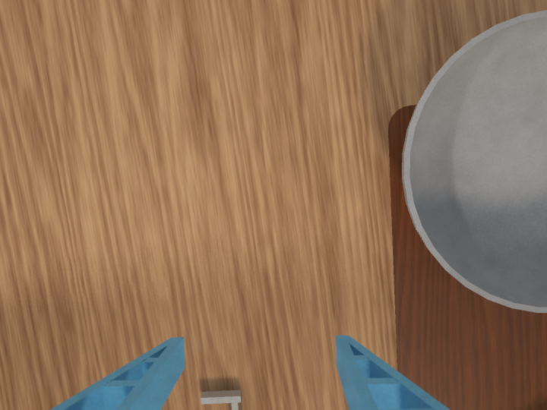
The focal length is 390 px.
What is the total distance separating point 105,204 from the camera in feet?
0.823

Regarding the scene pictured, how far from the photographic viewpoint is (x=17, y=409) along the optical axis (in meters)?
0.262

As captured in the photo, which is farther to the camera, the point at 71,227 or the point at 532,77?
the point at 71,227

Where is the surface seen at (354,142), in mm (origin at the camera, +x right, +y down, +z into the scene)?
(50, -39, 243)

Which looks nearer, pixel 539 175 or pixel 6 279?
pixel 539 175

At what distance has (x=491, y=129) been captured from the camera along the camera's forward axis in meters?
0.235

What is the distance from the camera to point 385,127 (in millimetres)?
241

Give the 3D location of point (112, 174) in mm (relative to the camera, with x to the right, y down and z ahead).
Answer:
(-102, -19, 249)

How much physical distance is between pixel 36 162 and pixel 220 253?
0.428 feet

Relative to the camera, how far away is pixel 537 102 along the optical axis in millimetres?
232

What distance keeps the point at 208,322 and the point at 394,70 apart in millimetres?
195

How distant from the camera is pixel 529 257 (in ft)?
0.759

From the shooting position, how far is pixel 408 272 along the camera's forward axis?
0.246 m

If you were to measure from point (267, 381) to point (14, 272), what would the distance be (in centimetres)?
17.8

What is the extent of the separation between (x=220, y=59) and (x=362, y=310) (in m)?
0.179

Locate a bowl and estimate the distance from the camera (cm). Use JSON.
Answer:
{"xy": [485, 164], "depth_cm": 23.6}

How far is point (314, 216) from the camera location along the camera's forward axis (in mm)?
246
